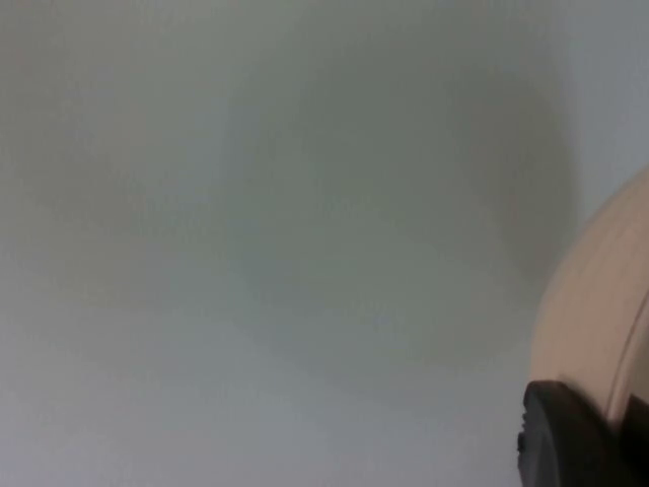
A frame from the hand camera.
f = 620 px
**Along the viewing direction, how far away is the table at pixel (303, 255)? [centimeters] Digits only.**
24.3

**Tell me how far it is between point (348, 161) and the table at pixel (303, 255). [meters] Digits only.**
0.041

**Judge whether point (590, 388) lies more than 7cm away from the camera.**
Yes.

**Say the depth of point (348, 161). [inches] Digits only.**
9.6

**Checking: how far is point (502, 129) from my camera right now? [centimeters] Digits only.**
25.8

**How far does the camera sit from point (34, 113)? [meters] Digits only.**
0.214

